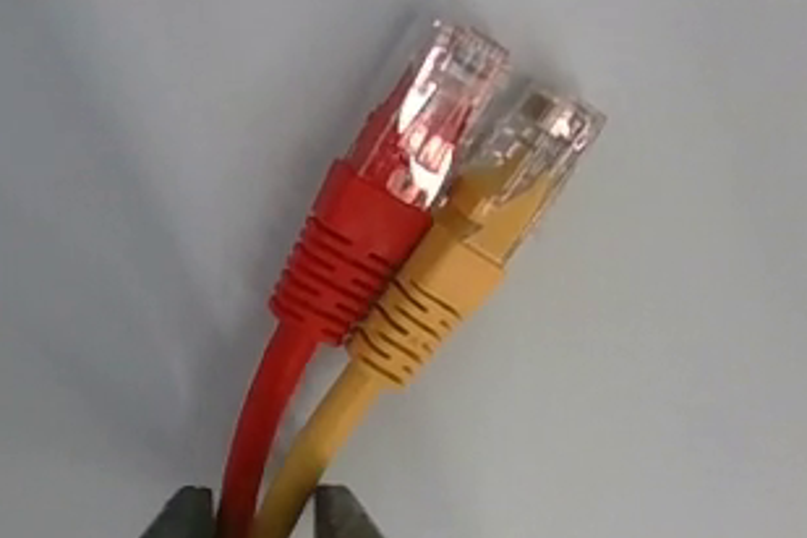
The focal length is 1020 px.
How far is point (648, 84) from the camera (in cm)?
13.0
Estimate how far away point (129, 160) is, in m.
0.14
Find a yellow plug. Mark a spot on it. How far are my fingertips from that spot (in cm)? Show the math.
Where the fingertips would meet: at (260, 513), depth ~ 14.9 cm
Yellow plug: at (515, 168), depth ~ 12.8 cm
Ahead = object depth - fingertip depth = 12.8 - 14.9 = -2.1 cm
Right of the fingertips ~ 3.2 cm
Down from the fingertips ~ -4.6 cm
Total distance = sqrt(ahead**2 + right**2 + down**2) = sqrt((-2.1)**2 + 3.2**2 + (-4.6)**2) = 6.0 cm
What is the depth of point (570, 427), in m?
0.15
